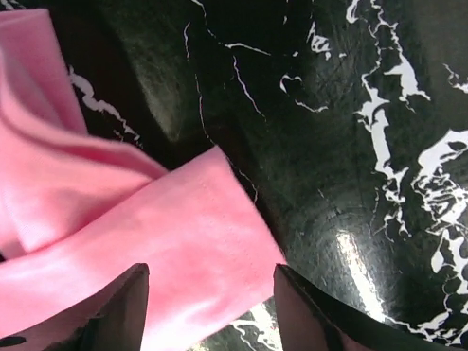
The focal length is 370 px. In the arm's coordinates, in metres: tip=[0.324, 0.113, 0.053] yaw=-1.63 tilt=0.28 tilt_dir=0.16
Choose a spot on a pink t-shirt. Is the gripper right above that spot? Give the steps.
Pink t-shirt: pixel (49, 202)
Spot straight below the gripper: (214, 227)
Error right in the image ≈ -0.074 m
Error up in the image ≈ 0.015 m
Image right, in the arm's axes = (cos(yaw), sin(yaw)) = (cos(-1.63), sin(-1.63)) = (-0.059, -0.998)
Image up, in the arm's axes = (-sin(yaw), cos(yaw)) = (0.998, -0.059)
Move = error right × image right + error up × image up = -0.074 × (-0.059, -0.998) + 0.015 × (0.998, -0.059) = (0.019, 0.073) m
Goal = tip + move = (0.324, 0.113) + (0.019, 0.073) = (0.343, 0.186) m
Distance to move = √(0.019² + 0.073²) = 0.075 m
Lined up (within 0.02 m)? 0.075 ≥ 0.02, so no
